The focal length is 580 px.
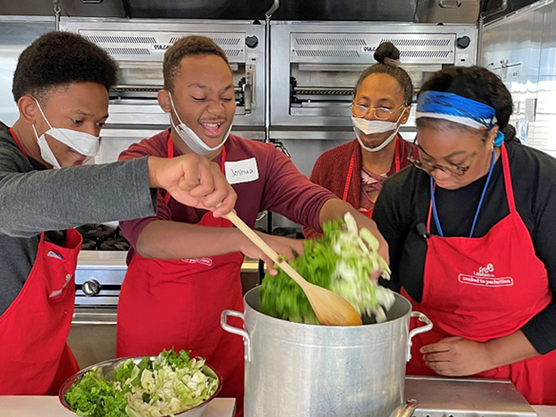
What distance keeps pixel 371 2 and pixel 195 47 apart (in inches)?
73.0

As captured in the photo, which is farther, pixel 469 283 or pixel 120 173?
pixel 469 283

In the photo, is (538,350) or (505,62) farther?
(505,62)

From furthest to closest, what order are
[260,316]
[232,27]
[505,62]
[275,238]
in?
[505,62] > [232,27] > [275,238] > [260,316]

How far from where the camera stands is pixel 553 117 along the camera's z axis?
415 centimetres

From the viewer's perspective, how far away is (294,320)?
3.73 feet

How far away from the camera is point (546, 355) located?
5.35 ft

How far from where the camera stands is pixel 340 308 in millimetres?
1114

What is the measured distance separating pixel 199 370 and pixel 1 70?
2.98 m

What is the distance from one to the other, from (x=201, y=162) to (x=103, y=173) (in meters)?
0.17

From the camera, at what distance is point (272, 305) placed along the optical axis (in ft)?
3.80

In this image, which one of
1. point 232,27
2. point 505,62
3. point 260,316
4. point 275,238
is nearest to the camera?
point 260,316

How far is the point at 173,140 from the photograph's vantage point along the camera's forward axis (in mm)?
1950

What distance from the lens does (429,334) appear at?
1.73 metres

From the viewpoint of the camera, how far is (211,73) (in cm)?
185

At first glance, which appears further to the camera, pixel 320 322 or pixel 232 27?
pixel 232 27

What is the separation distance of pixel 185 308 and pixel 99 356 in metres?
1.30

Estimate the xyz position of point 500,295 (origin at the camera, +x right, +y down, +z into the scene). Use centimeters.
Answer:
(60, 24, 156)

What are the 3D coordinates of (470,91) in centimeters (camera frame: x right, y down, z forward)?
(49, -30, 147)

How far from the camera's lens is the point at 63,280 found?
1587mm

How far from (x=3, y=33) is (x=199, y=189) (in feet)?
10.2

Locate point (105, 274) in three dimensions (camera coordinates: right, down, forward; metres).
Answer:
(-0.85, 0.32, 2.87)

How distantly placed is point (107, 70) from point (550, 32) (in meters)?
3.59
